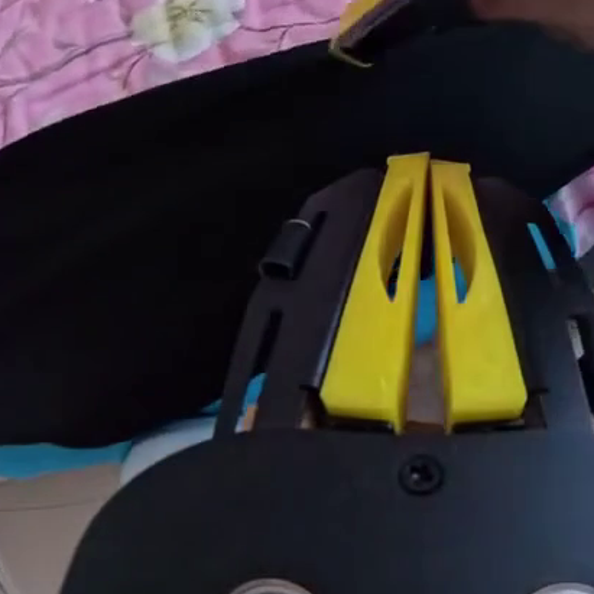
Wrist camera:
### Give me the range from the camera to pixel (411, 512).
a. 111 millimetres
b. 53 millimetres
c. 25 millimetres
b

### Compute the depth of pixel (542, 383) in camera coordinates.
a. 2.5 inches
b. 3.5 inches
a

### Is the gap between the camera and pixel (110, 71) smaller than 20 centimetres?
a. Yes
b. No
b

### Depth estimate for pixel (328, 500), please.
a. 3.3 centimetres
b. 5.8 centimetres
b

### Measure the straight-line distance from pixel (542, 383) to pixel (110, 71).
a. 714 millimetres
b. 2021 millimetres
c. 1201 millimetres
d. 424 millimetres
d

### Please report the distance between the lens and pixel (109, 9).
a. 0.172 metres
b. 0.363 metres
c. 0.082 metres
b

